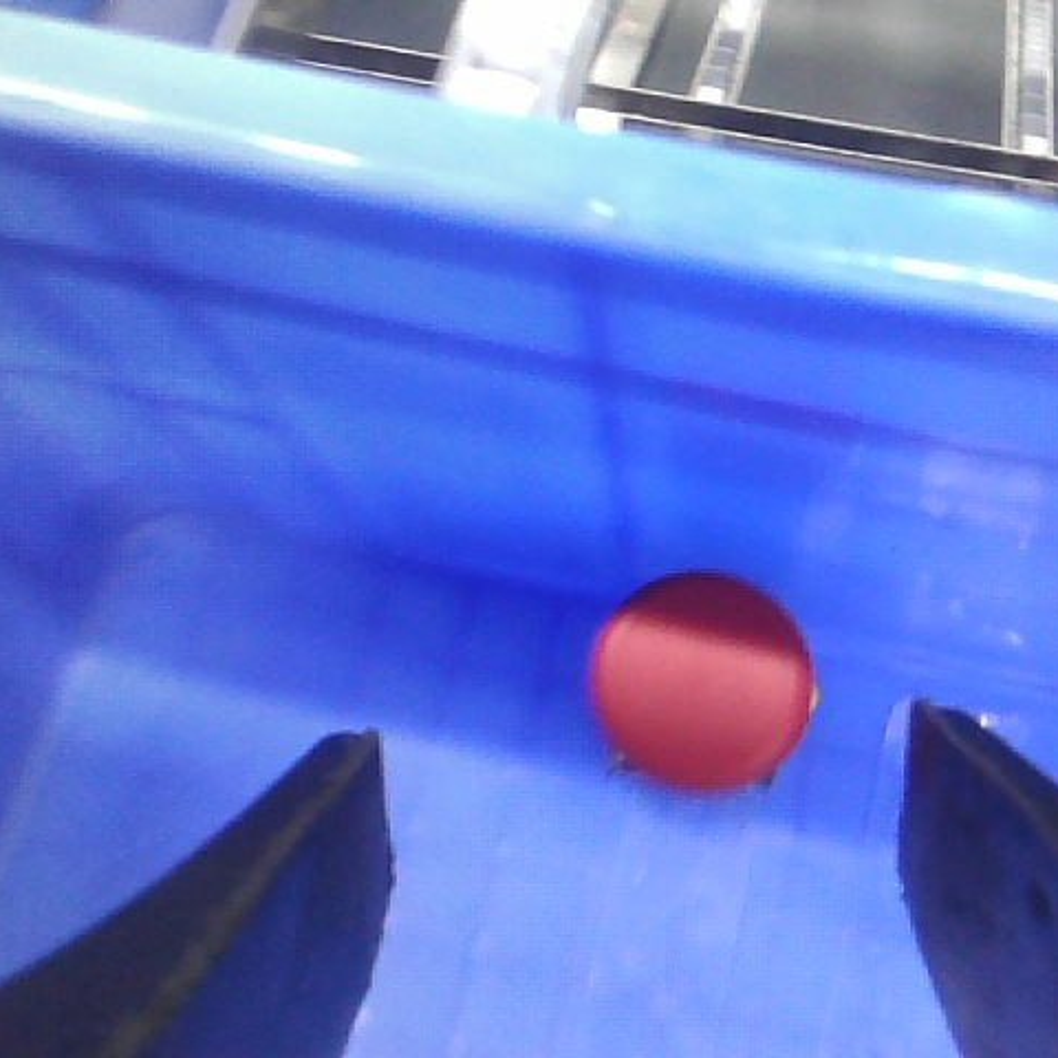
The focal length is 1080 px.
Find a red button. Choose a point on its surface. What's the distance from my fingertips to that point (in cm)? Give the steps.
Where the fingertips would meet: pixel (645, 798), depth ~ 11.7 cm
Red button: pixel (702, 666), depth ~ 17.9 cm
Ahead = object depth - fingertip depth = 17.9 - 11.7 = 6.2 cm
Right of the fingertips ~ 1.0 cm
Down from the fingertips ~ -0.5 cm
Distance = sqrt(ahead**2 + right**2 + down**2) = sqrt(6.2**2 + 1.0**2 + (-0.5)**2) = 6.3 cm
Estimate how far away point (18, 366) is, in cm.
19.4
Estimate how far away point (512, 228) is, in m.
0.114
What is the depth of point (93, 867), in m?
0.243
